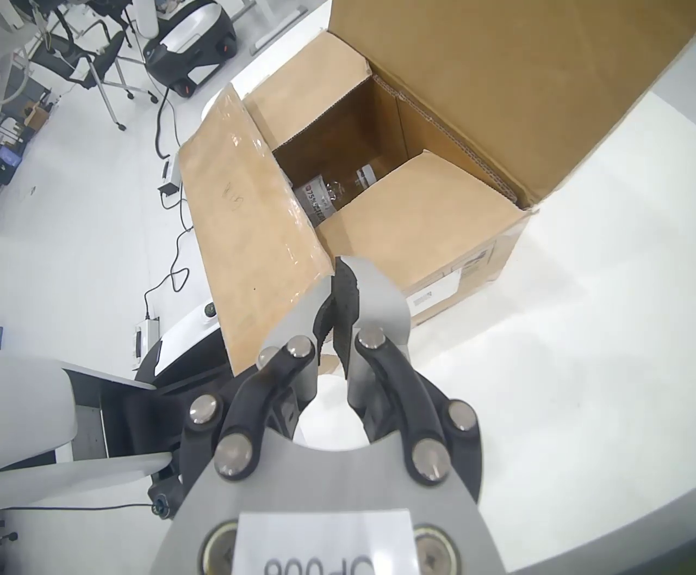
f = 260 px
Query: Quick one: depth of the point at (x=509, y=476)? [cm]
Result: 24.2 cm
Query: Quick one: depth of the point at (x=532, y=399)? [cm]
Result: 25.1 cm
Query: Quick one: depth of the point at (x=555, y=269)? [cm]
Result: 26.7 cm
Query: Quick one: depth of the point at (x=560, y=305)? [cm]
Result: 25.8 cm
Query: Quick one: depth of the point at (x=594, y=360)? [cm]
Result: 23.5 cm
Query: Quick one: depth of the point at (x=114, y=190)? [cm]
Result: 181.9 cm
